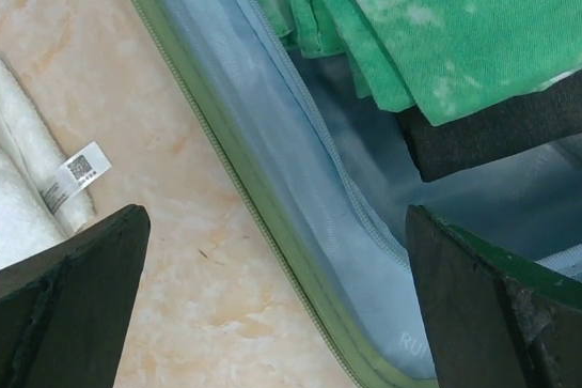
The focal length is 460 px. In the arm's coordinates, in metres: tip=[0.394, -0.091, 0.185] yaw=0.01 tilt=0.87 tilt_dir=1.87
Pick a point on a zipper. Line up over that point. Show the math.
Zipper: at (205, 127)
Spot straight below the gripper: (318, 190)
Offset right in the image: about -0.045 m
Offset up in the image: about 0.028 m
Image right, in the arm's axes = (cos(yaw), sin(yaw)) = (cos(0.01), sin(0.01)) = (1.000, 0.010)
Image up, in the arm's axes = (-sin(yaw), cos(yaw)) = (-0.010, 1.000)
Move = offset right * image right + offset up * image up = -0.045 * (1.000, 0.010) + 0.028 * (-0.010, 1.000) = (-0.045, 0.028) m
Goal = tip + move = (0.394, -0.091) + (-0.045, 0.028) = (0.349, -0.063) m
Length of the move = sqrt((-0.045)^2 + 0.028^2) = 0.053 m
Already lined up (within 0.02 m)? 0.053 >= 0.02, so no
